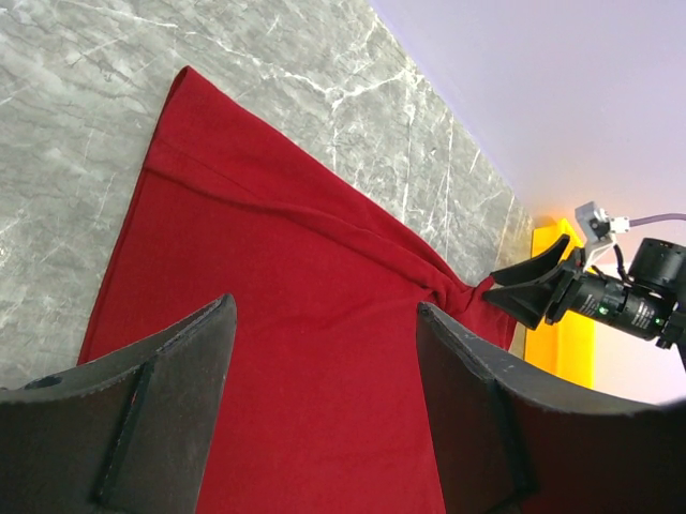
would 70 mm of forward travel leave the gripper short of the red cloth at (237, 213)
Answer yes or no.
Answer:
yes
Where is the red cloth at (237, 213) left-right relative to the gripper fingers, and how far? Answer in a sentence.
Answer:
Measured sideways from the fingers, the position of the red cloth at (237, 213) is 8.0 cm to the left.
